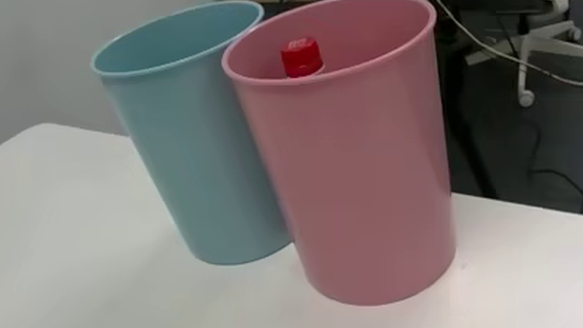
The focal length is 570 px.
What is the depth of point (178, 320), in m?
0.541
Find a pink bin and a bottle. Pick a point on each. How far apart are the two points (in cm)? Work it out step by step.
Pink bin: at (362, 177), depth: about 41.5 cm
Bottle: at (301, 58), depth: about 44.2 cm
Gap in the image plane: about 10.4 cm
Depth gap = 44.2 - 41.5 = 2.7 cm
Total distance = sqrt(gap in the image plane^2 + depth gap^2) = sqrt(10.4^2 + 2.7^2) = 10.7 cm
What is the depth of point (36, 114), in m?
1.570
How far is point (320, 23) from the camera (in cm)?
49.8
